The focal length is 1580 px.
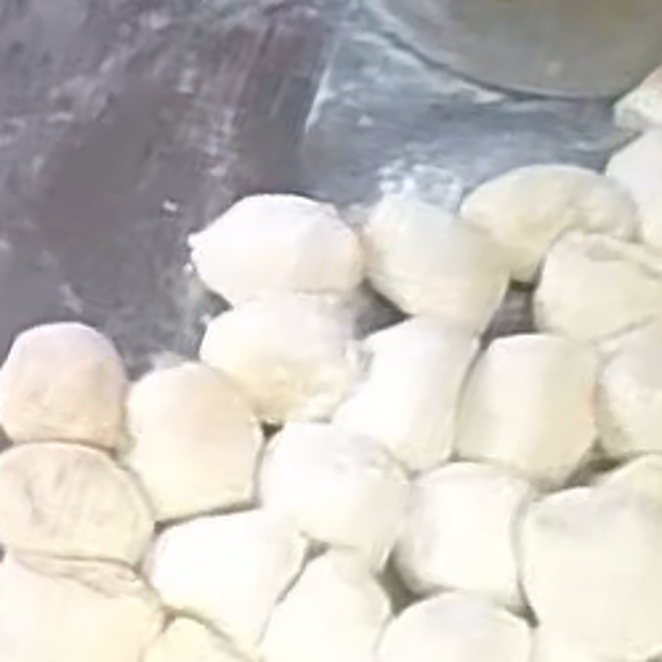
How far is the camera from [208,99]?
0.656 metres

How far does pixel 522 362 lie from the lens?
54.4 centimetres

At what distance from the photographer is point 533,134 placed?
634 mm

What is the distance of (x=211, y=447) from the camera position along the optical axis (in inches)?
20.62

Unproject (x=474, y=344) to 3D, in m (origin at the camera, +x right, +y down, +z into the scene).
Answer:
(0.050, 0.004, 0.554)

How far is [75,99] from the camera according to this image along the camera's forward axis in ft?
2.120

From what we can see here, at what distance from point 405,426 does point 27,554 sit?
131 millimetres

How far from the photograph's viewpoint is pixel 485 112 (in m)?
0.643

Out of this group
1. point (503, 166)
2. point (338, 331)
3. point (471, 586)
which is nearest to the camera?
point (471, 586)

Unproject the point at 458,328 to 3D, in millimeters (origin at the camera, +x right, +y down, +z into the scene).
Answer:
(45, -1, 558)

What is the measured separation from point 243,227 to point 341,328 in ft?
0.217

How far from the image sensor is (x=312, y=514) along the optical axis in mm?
498

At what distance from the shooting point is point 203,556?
0.496m

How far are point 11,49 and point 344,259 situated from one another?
0.633 ft

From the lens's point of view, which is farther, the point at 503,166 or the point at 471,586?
the point at 503,166

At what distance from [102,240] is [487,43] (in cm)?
17.3

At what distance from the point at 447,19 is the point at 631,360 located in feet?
0.578

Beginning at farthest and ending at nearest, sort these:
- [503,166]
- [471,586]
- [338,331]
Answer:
[503,166] → [338,331] → [471,586]

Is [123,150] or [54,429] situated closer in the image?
[54,429]

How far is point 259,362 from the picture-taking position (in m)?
0.545

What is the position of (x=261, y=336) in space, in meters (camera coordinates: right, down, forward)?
(-0.024, 0.002, 0.554)

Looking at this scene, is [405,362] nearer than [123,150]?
Yes

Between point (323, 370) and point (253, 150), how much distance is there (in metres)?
0.139
